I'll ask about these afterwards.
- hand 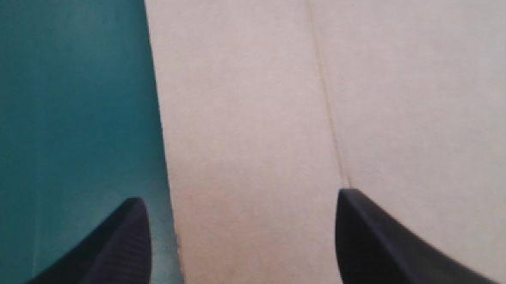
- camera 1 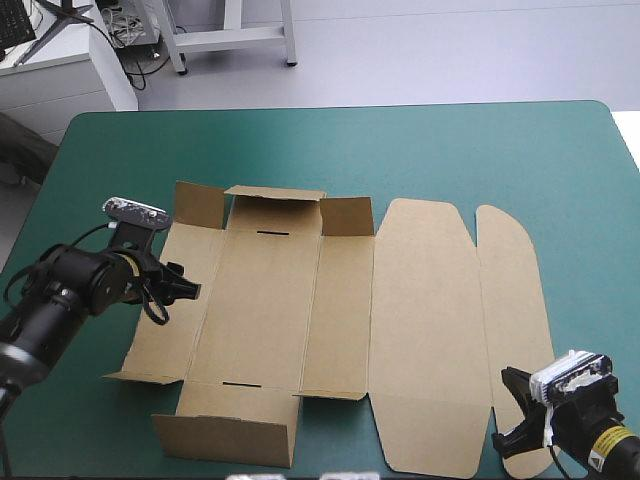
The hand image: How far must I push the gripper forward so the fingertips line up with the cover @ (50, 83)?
roughly 18.1 cm
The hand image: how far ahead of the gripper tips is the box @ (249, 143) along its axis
roughly 13.8 cm
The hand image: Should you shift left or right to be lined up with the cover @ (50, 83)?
left
